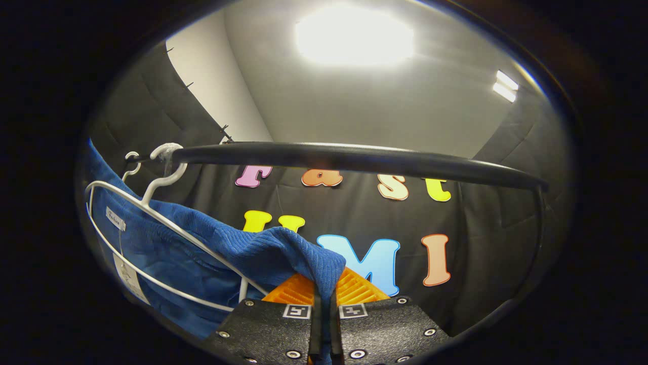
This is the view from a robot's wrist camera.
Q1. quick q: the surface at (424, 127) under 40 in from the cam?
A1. no

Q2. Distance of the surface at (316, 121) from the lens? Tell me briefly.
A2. The scene depth at the surface at (316, 121) is 89.6 in.

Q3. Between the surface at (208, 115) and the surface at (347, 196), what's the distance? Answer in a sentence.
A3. Measured point to point, the surface at (208, 115) and the surface at (347, 196) are 50.2 in apart.

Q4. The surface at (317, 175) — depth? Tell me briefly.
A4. The surface at (317, 175) is at a depth of 34.2 in.

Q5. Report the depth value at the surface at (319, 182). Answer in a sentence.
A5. The z-distance from the camera to the surface at (319, 182) is 32.9 in.

